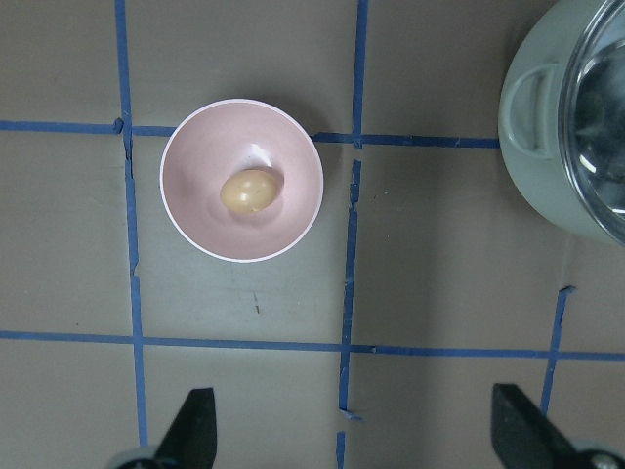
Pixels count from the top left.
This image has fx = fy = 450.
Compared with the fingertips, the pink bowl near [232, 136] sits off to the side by 0.09 m left.
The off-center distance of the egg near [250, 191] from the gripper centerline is 0.07 m left.
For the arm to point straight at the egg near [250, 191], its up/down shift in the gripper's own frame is 0.07 m up.
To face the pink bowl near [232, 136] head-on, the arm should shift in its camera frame up.
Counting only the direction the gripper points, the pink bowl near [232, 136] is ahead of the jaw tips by 0.29 m.
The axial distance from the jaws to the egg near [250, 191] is 0.27 m.
